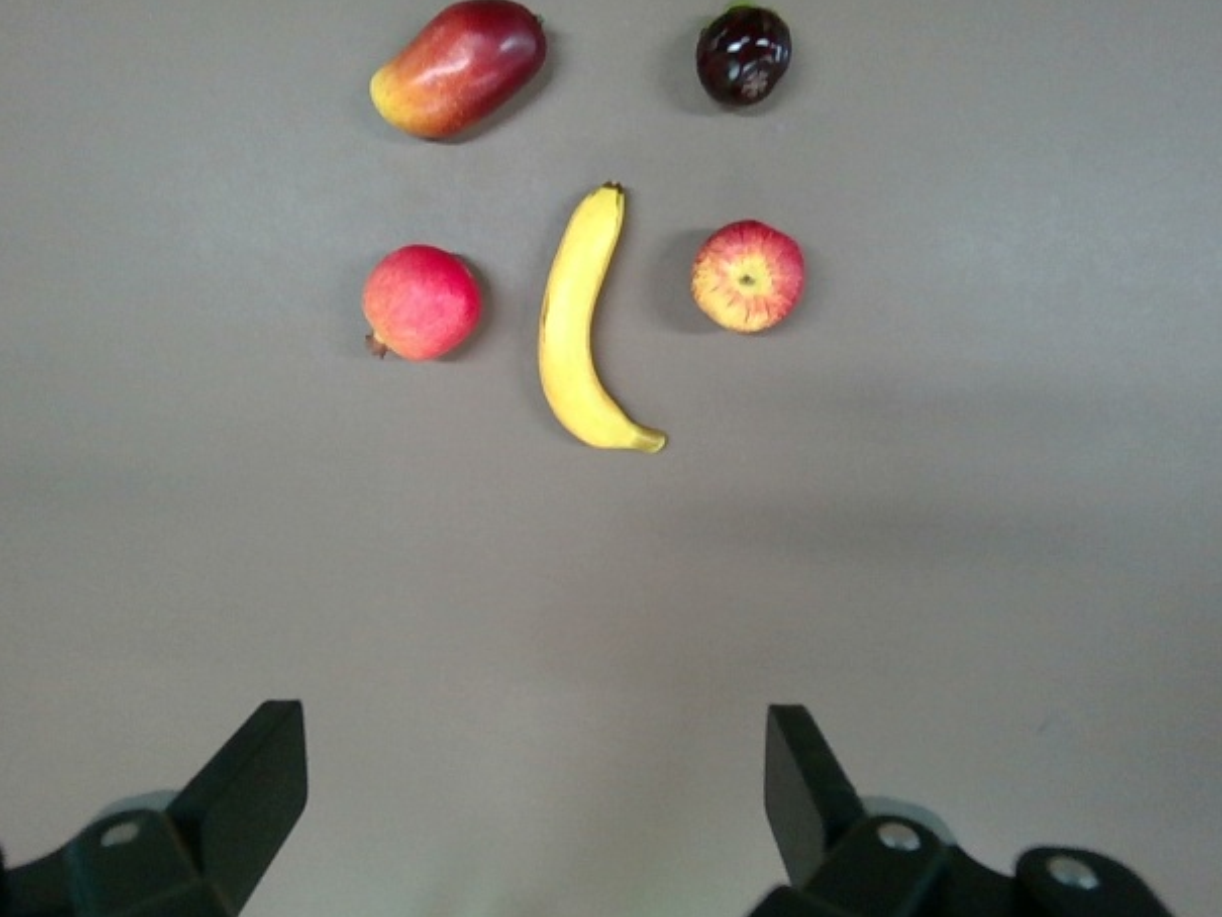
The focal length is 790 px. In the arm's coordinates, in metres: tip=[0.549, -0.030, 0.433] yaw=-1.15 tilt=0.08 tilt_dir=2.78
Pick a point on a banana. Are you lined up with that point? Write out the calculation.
Banana: pixel (574, 390)
Going straight down, the gripper lands at: (604, 446)
Offset right in the picture ≈ -0.019 m
Offset up in the picture ≈ 0.046 m
Picture right, in the arm's axes = (cos(yaw), sin(yaw)) = (cos(-1.15), sin(-1.15)) = (0.408, -0.913)
Picture up, in the arm's axes = (-sin(yaw), cos(yaw)) = (0.913, 0.408)
Move = offset right × picture right + offset up × picture up = -0.019 × (0.408, -0.913) + 0.046 × (0.913, 0.408) = (0.034, 0.036) m
Target = tip + move = (0.549, -0.030) + (0.034, 0.036) = (0.583, 0.006) m
Length of the move = √(0.034² + 0.036²) = 0.050 m
Lined up (within 0.02 m)? 0.050 ≥ 0.02, so no
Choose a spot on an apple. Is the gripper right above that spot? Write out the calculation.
Apple: pixel (746, 273)
Going straight down, the gripper lands at: (604, 446)
Offset right in the picture ≈ 0.096 m
Offset up in the picture ≈ 0.121 m
Picture right, in the arm's axes = (cos(yaw), sin(yaw)) = (cos(-1.15), sin(-1.15)) = (0.408, -0.913)
Picture up, in the arm's axes = (-sin(yaw), cos(yaw)) = (0.913, 0.408)
Move = offset right × picture right + offset up × picture up = 0.096 × (0.408, -0.913) + 0.121 × (0.913, 0.408) = (0.150, -0.038) m
Target = tip + move = (0.549, -0.030) + (0.150, -0.038) = (0.699, -0.068) m
Length of the move = √(0.150² + (-0.038)²) = 0.155 m
Lined up (within 0.02 m)? 0.155 ≥ 0.02, so no
